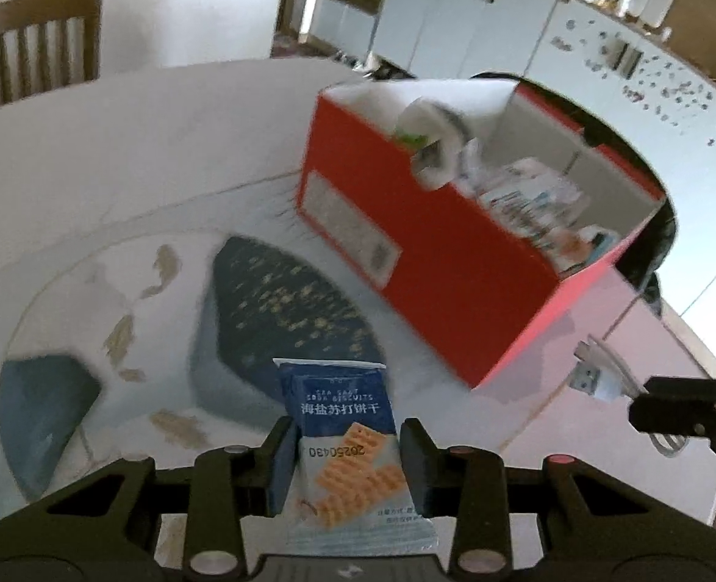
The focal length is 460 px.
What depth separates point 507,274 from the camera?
242 millimetres

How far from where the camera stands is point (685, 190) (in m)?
1.483

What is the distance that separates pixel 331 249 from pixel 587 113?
0.646m

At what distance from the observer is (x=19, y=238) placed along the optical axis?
0.925ft

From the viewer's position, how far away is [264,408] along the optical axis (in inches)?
9.85

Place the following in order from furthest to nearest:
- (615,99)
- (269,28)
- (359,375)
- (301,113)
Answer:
(615,99) → (269,28) → (301,113) → (359,375)

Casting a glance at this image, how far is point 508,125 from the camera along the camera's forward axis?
486mm

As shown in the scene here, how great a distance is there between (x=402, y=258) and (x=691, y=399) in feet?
0.650

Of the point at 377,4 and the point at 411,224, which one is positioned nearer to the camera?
the point at 411,224

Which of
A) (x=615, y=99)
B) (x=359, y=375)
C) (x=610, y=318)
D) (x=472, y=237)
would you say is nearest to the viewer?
(x=359, y=375)

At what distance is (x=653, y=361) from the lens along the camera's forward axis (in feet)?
1.211

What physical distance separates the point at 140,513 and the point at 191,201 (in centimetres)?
32.0

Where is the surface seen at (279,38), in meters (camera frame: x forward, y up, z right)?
(2.803, 1.759, -0.531)

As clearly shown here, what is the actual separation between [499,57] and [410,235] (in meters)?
2.063

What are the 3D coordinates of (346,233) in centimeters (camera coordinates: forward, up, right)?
(33.5, 4.2, -0.8)

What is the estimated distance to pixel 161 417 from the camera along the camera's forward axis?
0.229 m

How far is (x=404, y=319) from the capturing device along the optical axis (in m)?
0.323

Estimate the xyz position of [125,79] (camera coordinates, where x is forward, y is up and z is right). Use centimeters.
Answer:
(48.0, 27.2, -28.9)

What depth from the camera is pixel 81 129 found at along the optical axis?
0.392 metres

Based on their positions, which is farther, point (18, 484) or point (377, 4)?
point (377, 4)

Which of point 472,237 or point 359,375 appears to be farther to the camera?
point 472,237

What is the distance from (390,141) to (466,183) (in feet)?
0.175

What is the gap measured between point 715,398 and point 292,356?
23.4cm
